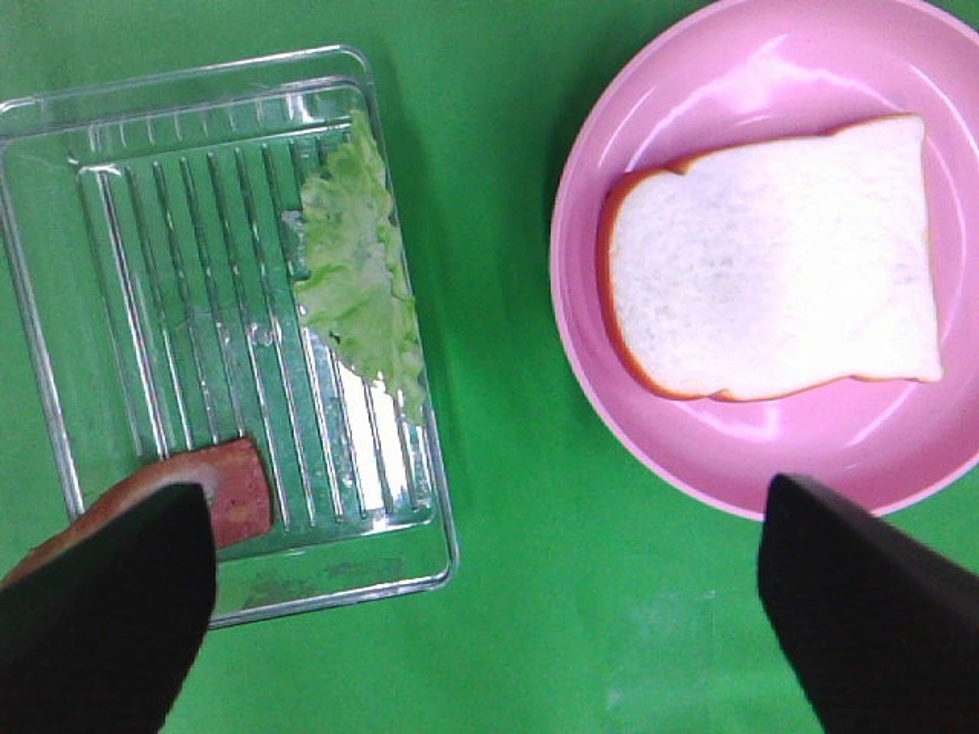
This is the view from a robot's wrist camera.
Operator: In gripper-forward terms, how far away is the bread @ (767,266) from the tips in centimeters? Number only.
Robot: 18.3
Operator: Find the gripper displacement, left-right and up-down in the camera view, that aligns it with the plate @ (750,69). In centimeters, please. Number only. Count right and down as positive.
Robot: [+11.0, -6.3]
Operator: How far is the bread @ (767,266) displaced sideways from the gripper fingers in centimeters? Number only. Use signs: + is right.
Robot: +11.2
